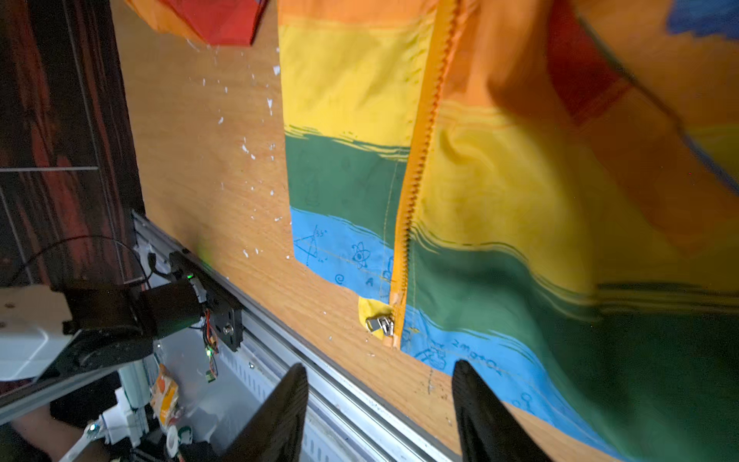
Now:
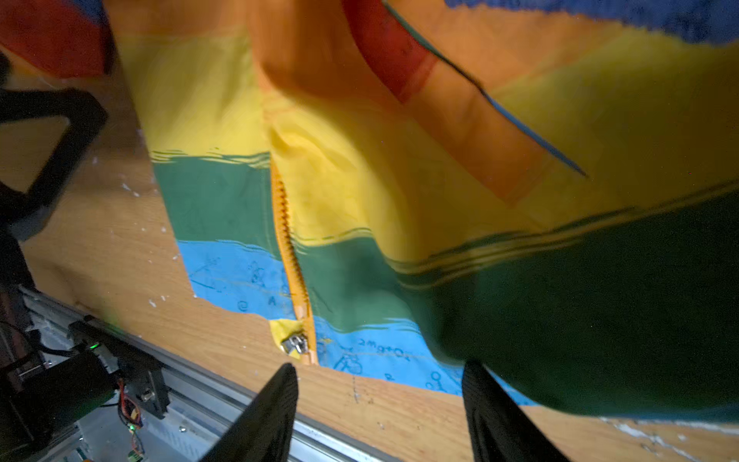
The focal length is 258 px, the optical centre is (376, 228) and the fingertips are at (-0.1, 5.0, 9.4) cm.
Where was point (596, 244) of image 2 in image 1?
out of view
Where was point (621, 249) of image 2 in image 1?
out of view
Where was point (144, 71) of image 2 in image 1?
[299, 52]
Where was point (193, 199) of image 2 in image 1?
[315, 174]
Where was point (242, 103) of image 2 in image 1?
[391, 96]
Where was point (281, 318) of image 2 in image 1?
[373, 298]
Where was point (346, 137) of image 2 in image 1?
[548, 162]
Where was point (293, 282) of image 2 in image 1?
[399, 270]
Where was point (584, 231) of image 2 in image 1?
out of view
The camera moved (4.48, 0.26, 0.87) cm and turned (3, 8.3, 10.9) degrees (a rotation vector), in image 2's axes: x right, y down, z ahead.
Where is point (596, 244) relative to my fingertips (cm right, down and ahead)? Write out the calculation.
In image 1: out of view, so can't triangulate
Depth ≈ 8.7 cm
Right of the camera = (x - centre x) * depth / focal length = (596 - 376) * 8.7 / 258 = 7.4 cm
Down from the camera = (y - centre y) * depth / focal length = (244 - 228) * 8.7 / 258 = 0.5 cm
From the fingertips = (right, down, depth) - fingertips = (7.4, 0.5, 8.7) - (-0.1, 5.0, 9.4) = (7.5, -4.5, -0.7) cm
Between the fingers? no
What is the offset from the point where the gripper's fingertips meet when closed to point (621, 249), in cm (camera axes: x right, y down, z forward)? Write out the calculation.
In image 1: out of view, so can't triangulate
Depth ≈ 8.4 cm
Right of the camera = (x - centre x) * depth / focal length = (621 - 376) * 8.4 / 258 = 8.0 cm
Down from the camera = (y - centre y) * depth / focal length = (249 - 228) * 8.4 / 258 = 0.7 cm
From the fingertips = (right, down, depth) - fingertips = (8.0, 0.7, 8.4) - (-0.1, 5.0, 9.4) = (8.1, -4.3, -1.0) cm
Between the fingers? no
